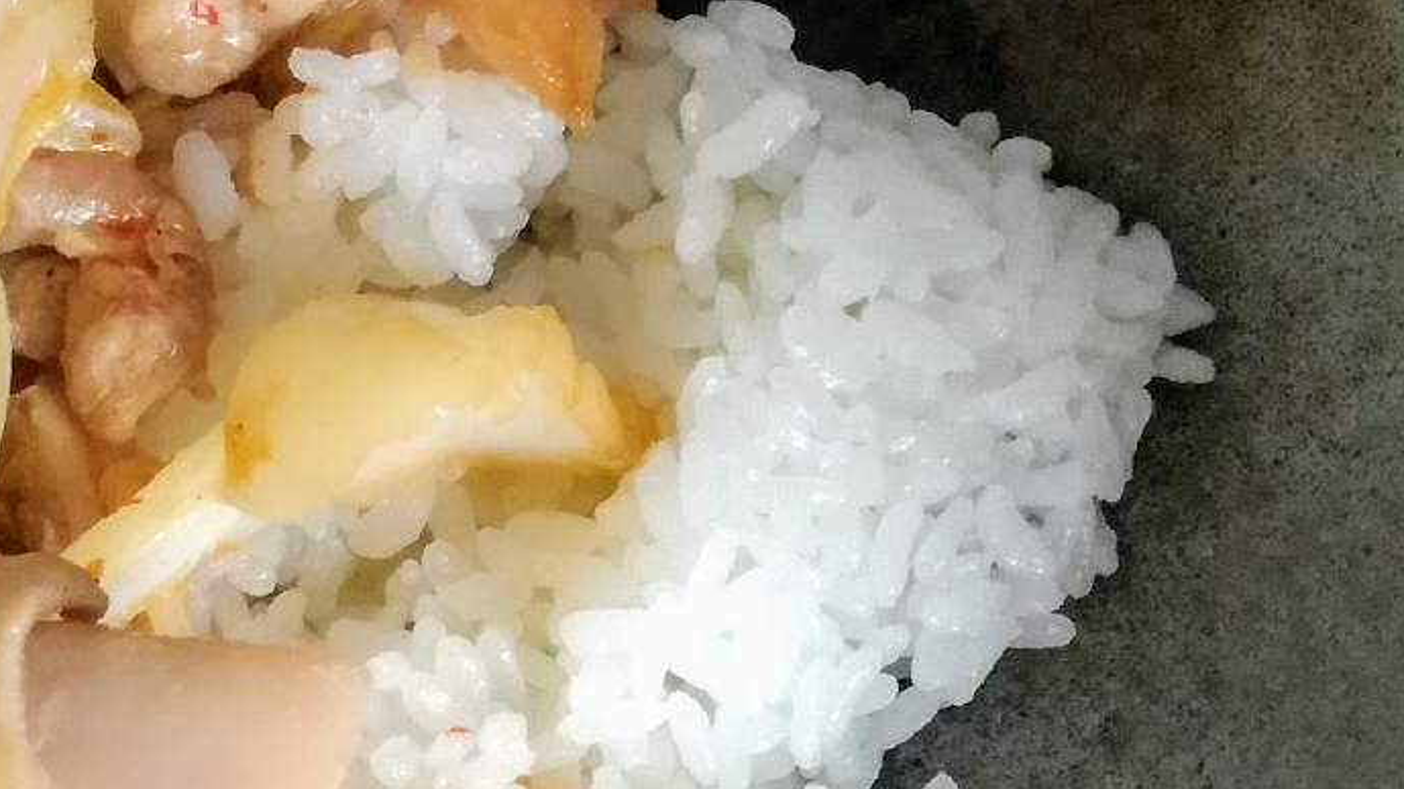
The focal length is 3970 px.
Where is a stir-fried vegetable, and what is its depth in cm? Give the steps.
Pixel: (361, 427)
Endpoints: (70, 549), (581, 357)
Size in pixels = sqrt((581 - 70)**2 + (549 - 357)**2) = 546 px
Physical size ~ 3.5 cm
Distance = focal length * physical size / size in pixels = 3970 * 3.5 / 546 = 25.4 cm
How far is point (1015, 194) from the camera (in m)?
0.259
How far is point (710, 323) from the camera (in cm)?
26.5
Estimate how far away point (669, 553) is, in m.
0.260
